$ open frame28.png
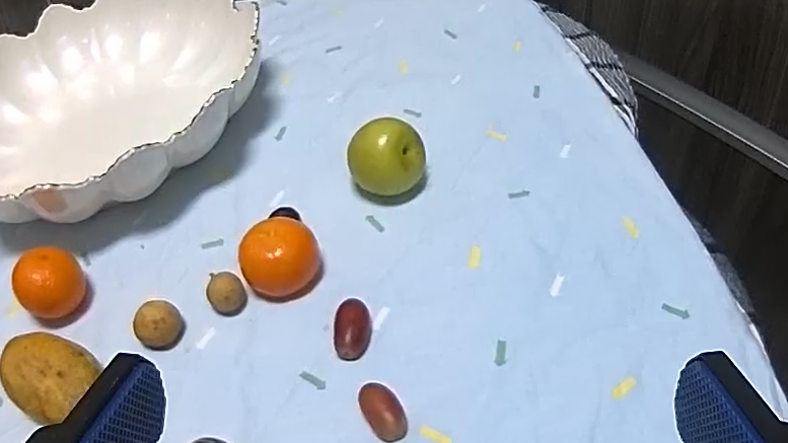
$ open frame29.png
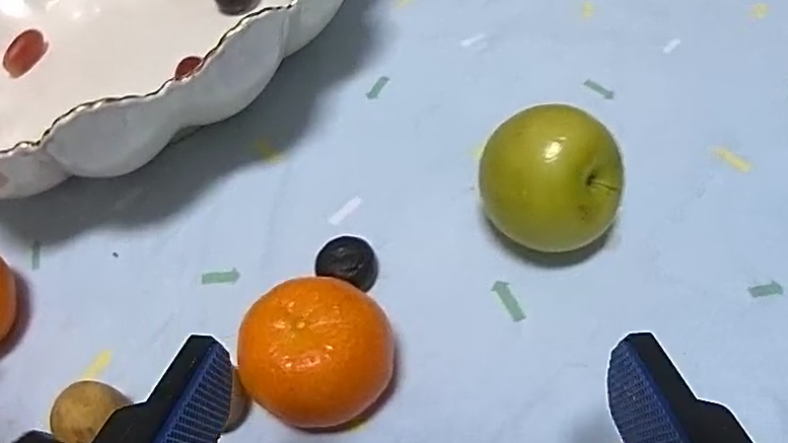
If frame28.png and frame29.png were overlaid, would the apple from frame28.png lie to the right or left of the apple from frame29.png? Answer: left
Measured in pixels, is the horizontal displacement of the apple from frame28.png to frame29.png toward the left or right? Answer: right
